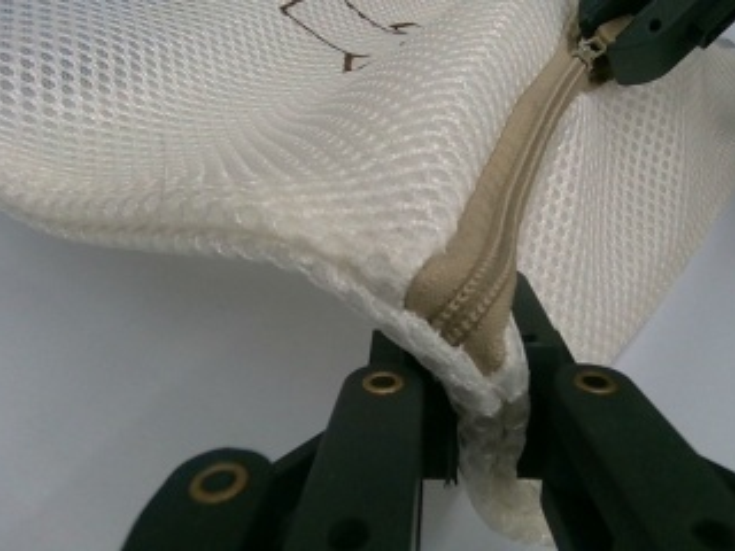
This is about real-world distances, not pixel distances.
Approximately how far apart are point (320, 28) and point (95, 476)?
172 millimetres

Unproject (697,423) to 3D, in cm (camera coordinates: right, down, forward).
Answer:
(10.4, 4.7, 14.8)

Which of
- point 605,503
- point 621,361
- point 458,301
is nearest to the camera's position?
point 605,503

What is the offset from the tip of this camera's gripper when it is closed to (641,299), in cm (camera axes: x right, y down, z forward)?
(7.1, 0.0, 4.4)

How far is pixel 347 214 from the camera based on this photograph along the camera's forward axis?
0.265 ft

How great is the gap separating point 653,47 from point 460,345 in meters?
0.113

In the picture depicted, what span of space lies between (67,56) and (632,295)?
176 mm

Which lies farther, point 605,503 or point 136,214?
point 136,214

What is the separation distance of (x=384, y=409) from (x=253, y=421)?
0.065 meters

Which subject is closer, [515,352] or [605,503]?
[605,503]

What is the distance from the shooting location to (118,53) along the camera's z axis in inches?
5.78

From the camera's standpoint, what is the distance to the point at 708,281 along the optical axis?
0.182 metres

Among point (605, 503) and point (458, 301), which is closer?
point (605, 503)

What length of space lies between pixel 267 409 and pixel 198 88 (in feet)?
0.330

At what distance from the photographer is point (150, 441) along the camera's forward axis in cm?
11.4

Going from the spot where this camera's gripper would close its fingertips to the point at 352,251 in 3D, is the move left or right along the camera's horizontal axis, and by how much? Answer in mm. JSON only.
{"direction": "left", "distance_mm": 21}

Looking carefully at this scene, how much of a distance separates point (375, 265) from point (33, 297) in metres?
0.100

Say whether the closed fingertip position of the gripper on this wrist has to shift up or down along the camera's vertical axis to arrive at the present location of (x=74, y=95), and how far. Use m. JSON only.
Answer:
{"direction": "up", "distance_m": 0.052}

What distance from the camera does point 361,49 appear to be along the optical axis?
200 mm

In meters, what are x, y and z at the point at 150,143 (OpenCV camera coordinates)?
(-0.054, -0.033, 0.128)

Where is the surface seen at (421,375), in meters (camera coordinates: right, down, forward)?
(0.008, 0.015, 0.076)

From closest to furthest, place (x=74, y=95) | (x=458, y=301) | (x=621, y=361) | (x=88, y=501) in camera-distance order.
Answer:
(x=458, y=301) → (x=88, y=501) → (x=74, y=95) → (x=621, y=361)

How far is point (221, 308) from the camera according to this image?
0.449ft

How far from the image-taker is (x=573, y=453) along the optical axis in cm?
6.0

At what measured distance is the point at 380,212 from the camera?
0.266 feet

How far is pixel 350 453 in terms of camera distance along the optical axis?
0.057 metres

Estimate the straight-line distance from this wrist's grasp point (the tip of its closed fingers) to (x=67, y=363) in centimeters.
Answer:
9.0
